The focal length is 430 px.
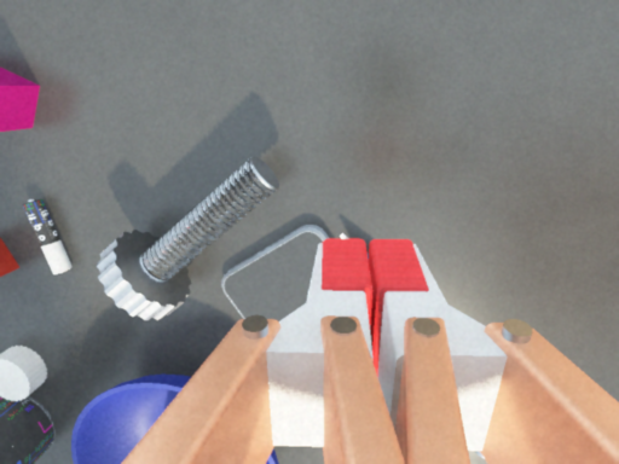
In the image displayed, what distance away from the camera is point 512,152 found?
7.95 inches

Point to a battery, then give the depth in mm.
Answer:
(47, 236), 250 mm

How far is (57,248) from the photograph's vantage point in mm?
254

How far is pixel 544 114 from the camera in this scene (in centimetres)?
19.4

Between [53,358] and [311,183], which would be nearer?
[311,183]

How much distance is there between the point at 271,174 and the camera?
20.4 centimetres

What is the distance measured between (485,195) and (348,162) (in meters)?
0.068

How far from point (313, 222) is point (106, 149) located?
0.395ft

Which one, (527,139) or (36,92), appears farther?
(36,92)

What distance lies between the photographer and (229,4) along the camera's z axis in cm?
20.2

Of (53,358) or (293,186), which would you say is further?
(53,358)

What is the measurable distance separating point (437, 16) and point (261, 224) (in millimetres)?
130

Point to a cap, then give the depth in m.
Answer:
(21, 372), 0.280 m

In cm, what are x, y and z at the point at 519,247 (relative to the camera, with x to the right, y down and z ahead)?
(10.4, 0.8, 21.5)

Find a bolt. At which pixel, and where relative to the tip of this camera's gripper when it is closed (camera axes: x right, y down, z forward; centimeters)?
(156,265), offset (-9.1, 0.3, 10.7)

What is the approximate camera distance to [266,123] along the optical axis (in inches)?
8.55

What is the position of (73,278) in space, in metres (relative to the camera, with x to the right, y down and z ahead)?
(-0.147, 0.029, 0.268)

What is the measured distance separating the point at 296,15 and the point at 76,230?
6.88 inches

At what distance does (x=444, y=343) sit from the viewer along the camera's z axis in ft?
0.227

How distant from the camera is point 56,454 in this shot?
32.2 cm
